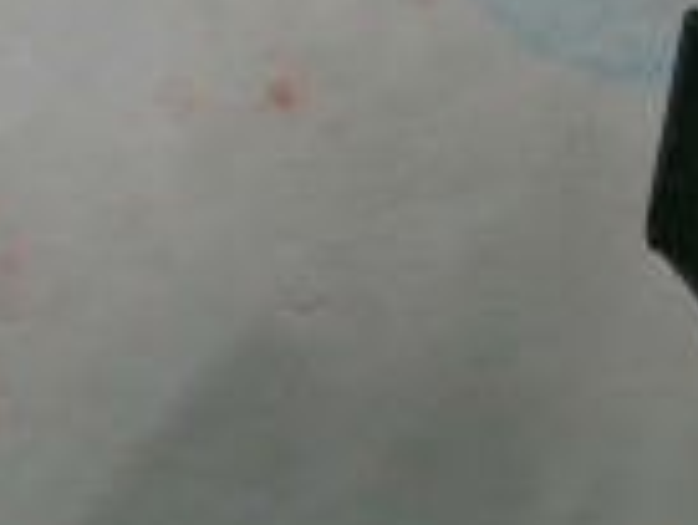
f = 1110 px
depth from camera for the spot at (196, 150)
Approx. 14.1 centimeters.
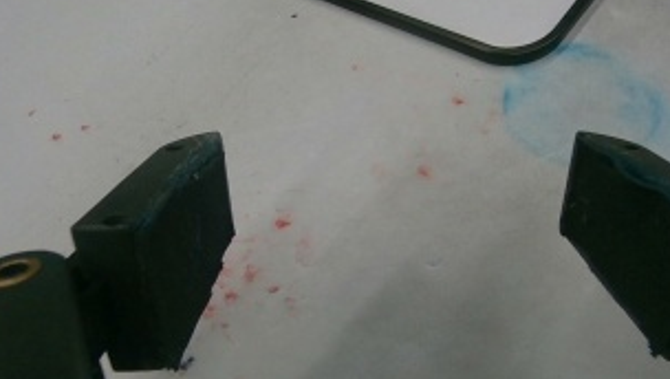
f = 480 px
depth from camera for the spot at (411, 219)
Approx. 13.7 centimeters.
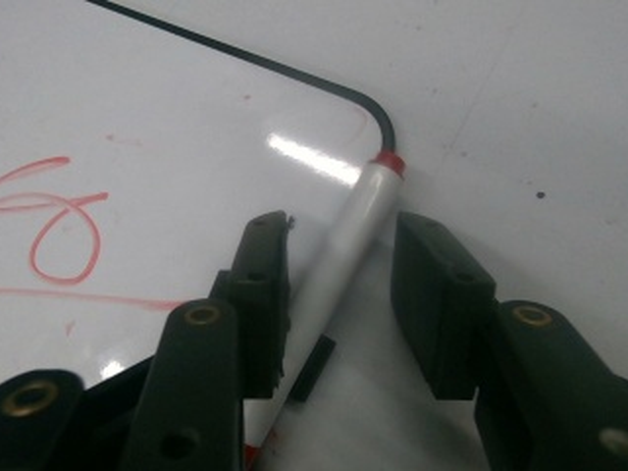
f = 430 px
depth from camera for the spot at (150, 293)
Approx. 12.0 centimeters.
